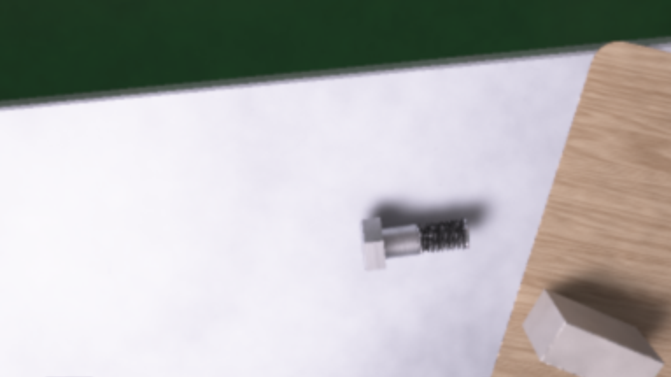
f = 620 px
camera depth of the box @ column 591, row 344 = 37.6 cm.
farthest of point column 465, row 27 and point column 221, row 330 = Point column 465, row 27.
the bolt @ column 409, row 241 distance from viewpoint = 37.4 cm.
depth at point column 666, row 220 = 39.3 cm.
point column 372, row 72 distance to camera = 36.6 cm.
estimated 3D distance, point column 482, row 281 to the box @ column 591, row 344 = 7.5 cm.
